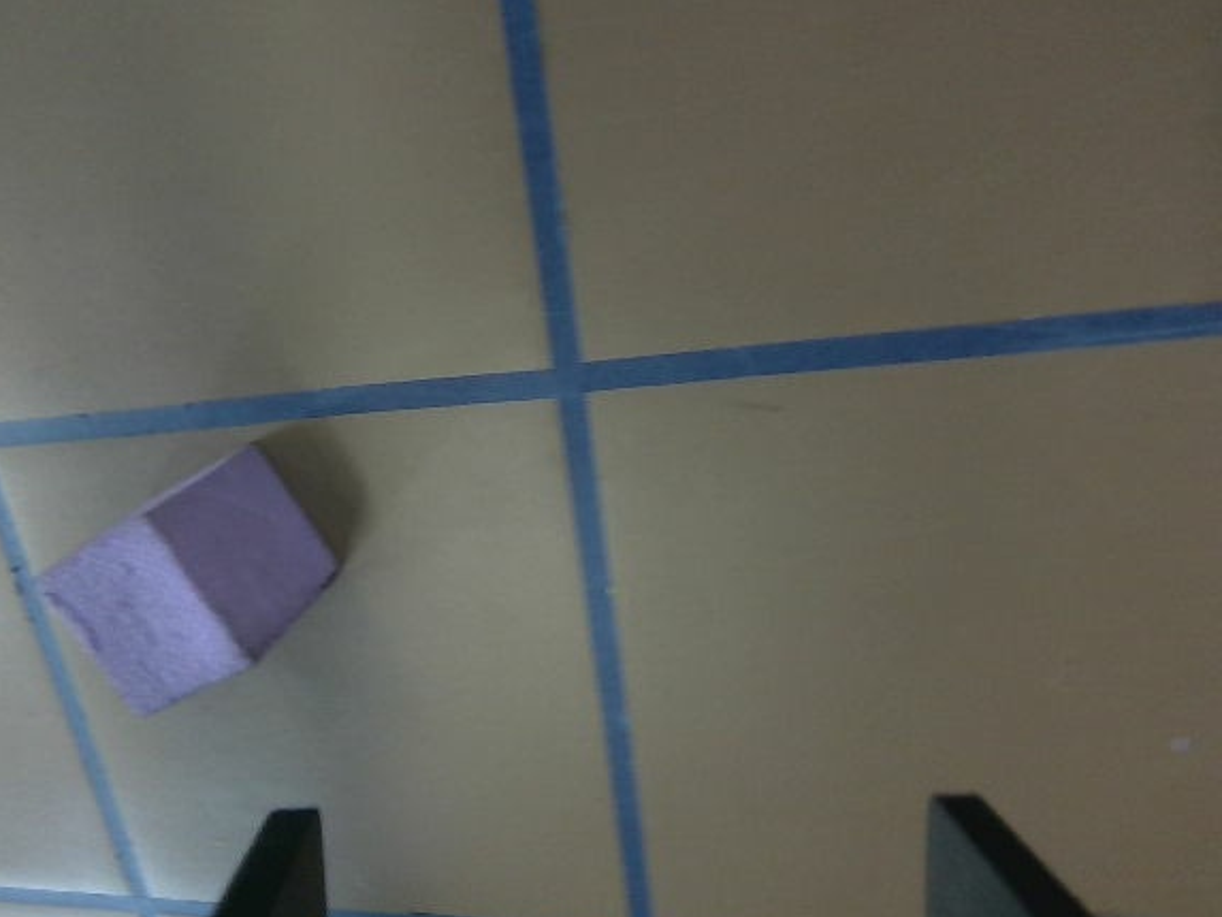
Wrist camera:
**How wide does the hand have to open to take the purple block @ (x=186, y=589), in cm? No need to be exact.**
Somewhere near 8 cm.

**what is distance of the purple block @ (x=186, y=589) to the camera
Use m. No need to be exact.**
I'd say 0.30 m.

